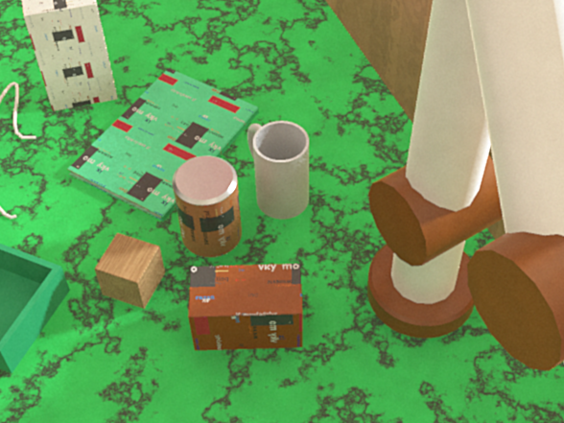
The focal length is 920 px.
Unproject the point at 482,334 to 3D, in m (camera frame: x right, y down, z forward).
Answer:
(0.231, 0.141, 1.049)

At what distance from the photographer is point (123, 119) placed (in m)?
1.257

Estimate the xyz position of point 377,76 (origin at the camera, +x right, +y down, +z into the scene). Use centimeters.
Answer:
(13.6, -19.3, 131.6)

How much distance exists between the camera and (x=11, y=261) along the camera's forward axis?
1090 millimetres

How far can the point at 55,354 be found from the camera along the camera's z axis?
1.046m

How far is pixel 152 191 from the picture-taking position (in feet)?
3.862

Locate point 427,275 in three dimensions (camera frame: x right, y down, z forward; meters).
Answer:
(0.157, 0.070, 0.993)

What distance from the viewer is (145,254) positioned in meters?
1.062

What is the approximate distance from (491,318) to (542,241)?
0.271 feet

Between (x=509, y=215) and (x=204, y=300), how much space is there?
43.4 centimetres

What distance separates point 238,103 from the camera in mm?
1272

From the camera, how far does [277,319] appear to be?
0.996 m

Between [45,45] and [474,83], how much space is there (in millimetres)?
642

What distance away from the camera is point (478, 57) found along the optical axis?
66.2cm

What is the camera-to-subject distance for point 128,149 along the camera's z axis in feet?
4.012
